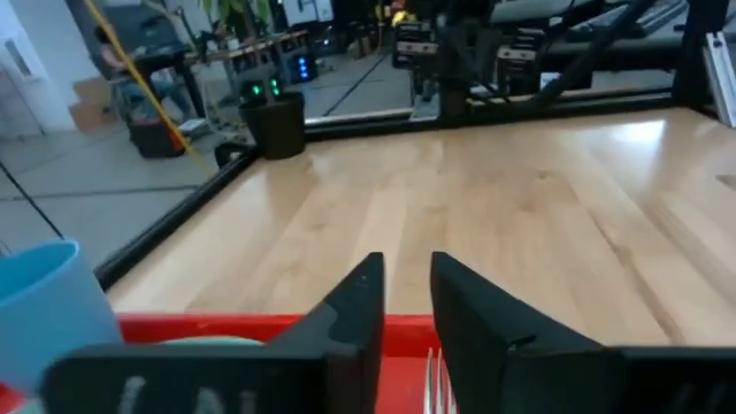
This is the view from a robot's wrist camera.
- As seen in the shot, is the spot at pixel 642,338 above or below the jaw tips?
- In the shot, the spot at pixel 642,338 is below the jaw tips.
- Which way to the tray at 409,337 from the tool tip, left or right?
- I'm going with right.
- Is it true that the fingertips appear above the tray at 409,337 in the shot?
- Yes.
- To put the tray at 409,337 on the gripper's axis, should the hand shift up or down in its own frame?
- For pointing at the tray at 409,337, the required vertical shift in the gripper's frame is down.
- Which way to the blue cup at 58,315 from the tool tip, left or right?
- I'm going with left.
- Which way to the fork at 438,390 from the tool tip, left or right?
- I'm going with right.
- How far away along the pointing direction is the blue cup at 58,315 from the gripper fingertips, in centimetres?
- Roughly 9.5 centimetres.
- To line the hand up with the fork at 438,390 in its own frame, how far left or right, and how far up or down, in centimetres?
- To center the fork at 438,390 on the tool axis, the gripper moves 3.0 centimetres to the right and 12.3 centimetres down.
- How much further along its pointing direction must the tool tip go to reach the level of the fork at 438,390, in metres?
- Estimated 0.077 metres.
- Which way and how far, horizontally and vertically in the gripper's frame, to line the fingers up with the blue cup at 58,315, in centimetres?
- Go 20.4 centimetres to the left and 8.3 centimetres down.
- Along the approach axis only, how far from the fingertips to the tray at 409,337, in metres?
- About 0.109 metres along the axis.
